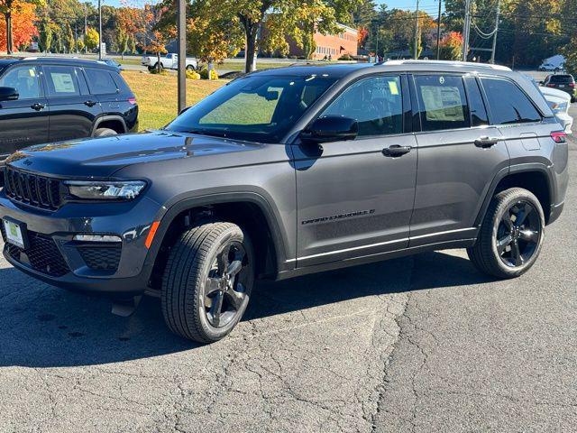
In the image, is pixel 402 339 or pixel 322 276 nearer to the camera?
pixel 402 339

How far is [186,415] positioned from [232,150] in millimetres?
1765

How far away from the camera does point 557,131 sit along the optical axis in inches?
248

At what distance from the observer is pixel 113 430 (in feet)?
10.9

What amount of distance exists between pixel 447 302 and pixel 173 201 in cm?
256

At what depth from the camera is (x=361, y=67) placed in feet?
17.2

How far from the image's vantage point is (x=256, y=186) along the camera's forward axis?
4.36 m

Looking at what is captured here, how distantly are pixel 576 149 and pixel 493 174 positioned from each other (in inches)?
512

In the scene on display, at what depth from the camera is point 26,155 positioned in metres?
4.54

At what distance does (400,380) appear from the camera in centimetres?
398

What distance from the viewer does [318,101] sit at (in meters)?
4.88

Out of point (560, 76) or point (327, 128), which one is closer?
point (327, 128)

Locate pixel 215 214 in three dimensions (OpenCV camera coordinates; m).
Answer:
(-0.50, -0.02, 4.53)

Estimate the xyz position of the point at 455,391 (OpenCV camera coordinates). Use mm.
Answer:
(959, 1006, 3842)

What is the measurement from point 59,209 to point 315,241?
1741 mm

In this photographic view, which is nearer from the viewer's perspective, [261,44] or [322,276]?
[322,276]

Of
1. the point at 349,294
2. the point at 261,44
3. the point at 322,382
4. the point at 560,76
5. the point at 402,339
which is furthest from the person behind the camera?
the point at 560,76

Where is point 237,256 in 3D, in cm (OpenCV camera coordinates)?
(-35, 27, 455)

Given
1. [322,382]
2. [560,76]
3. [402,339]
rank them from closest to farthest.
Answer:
1. [322,382]
2. [402,339]
3. [560,76]

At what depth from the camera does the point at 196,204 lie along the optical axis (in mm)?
4156

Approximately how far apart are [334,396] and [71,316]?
214cm

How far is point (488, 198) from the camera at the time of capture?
18.8ft

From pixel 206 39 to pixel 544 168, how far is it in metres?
31.9
